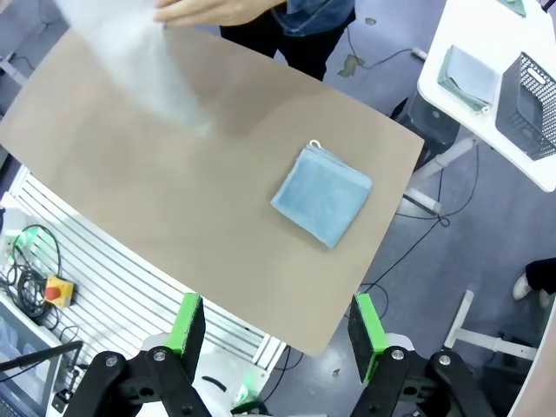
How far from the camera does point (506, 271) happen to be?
5.220ft

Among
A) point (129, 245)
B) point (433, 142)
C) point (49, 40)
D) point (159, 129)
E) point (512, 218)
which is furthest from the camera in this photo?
point (49, 40)

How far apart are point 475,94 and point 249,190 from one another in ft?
2.290

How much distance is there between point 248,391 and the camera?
2.388 ft

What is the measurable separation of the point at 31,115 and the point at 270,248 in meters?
0.838

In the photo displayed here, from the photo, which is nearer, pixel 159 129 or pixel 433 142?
pixel 159 129

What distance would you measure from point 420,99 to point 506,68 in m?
0.477

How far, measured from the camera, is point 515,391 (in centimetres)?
128.3

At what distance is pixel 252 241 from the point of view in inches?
27.01

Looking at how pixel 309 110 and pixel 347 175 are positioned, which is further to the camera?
pixel 309 110

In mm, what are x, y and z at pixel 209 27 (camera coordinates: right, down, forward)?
(-461, -1247, 1798)

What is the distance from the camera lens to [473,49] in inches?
32.57

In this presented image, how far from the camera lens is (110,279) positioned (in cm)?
79.0

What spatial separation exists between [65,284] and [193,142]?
544 mm

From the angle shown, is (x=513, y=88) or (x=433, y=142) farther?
(x=433, y=142)

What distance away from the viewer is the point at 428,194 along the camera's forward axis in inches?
65.28

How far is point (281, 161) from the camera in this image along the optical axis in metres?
0.720

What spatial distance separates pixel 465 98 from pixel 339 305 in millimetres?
684

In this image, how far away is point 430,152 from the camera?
4.551ft

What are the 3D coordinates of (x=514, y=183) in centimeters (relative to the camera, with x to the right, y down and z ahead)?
(158.1, -21.3, 169.2)

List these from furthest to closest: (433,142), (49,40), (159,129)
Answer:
(49,40)
(433,142)
(159,129)

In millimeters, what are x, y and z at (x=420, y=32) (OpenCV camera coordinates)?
(1042, -1346, 1881)

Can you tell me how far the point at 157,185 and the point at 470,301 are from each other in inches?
66.83
